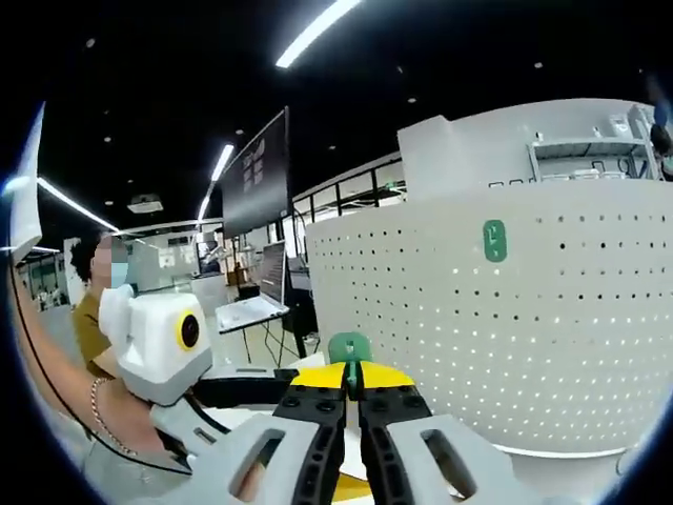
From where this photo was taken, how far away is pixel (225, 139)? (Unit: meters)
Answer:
approx. 2.423 meters
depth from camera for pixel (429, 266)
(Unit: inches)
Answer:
approx. 10.6 inches
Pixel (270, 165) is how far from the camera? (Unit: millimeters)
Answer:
approx. 629 millimeters
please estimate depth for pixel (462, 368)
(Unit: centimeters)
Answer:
approx. 24.2 centimeters
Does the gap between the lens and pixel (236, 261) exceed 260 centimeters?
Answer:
yes
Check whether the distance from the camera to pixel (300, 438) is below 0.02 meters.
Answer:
no
